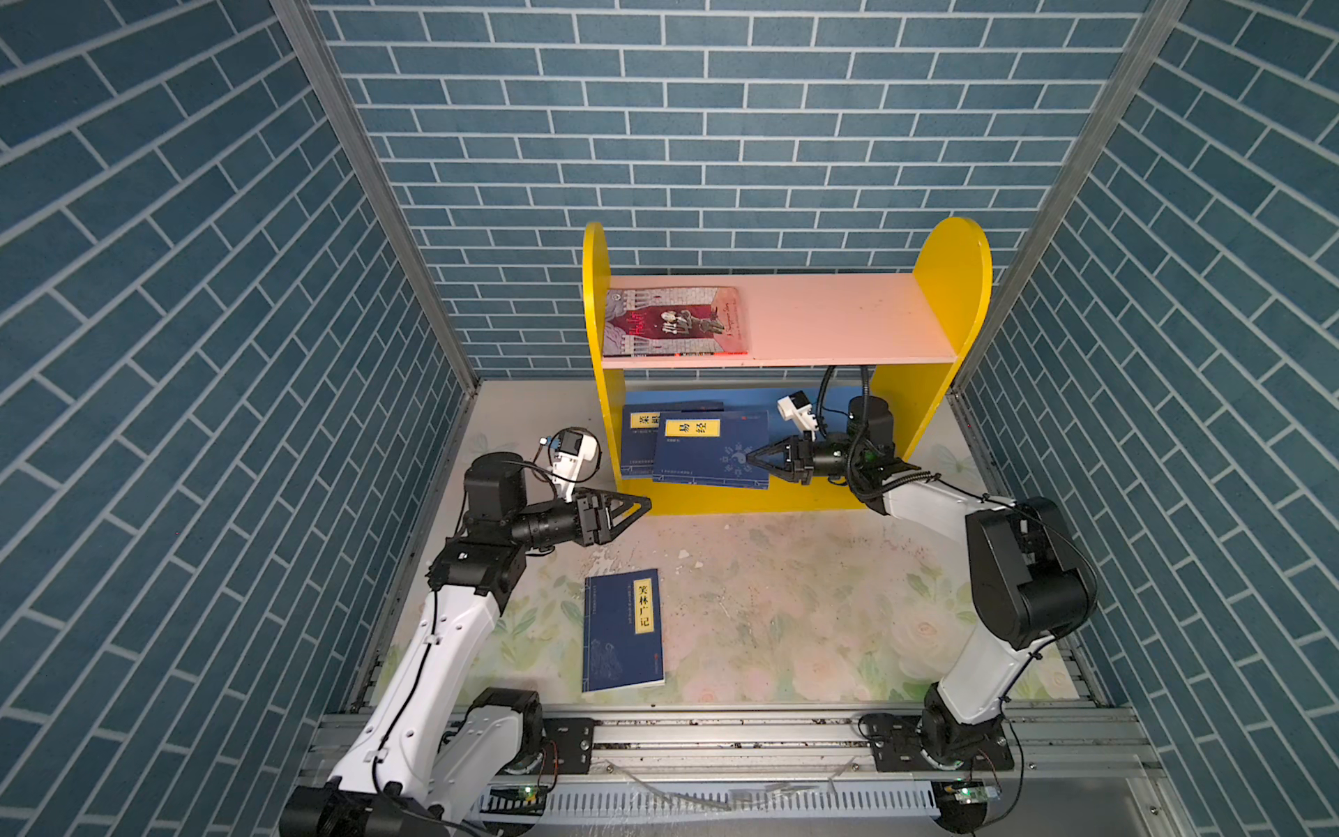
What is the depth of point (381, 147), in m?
0.88
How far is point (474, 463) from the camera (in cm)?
59.5
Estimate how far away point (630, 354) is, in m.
0.70
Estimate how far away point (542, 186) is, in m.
0.93
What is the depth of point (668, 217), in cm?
96.6
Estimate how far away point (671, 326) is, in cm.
73.3
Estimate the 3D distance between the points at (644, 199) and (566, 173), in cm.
14.3
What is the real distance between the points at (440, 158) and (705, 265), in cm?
50.7
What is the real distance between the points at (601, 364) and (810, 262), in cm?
56.0
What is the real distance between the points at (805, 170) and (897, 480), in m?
0.57
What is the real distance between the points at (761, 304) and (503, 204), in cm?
54.0
